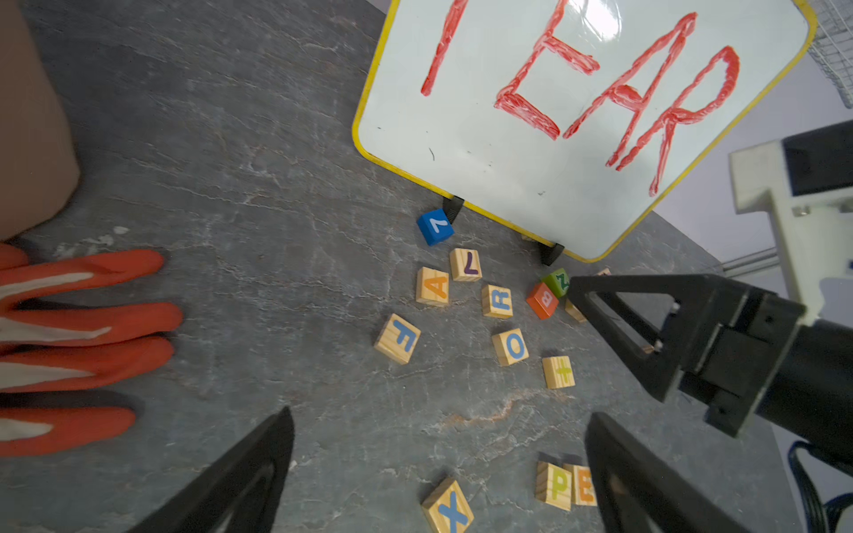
The true width of the block at x=398, y=337 is 3.1 centimetres.
The scene depth at the whiteboard at x=475, y=150 is 31.3 centimetres.
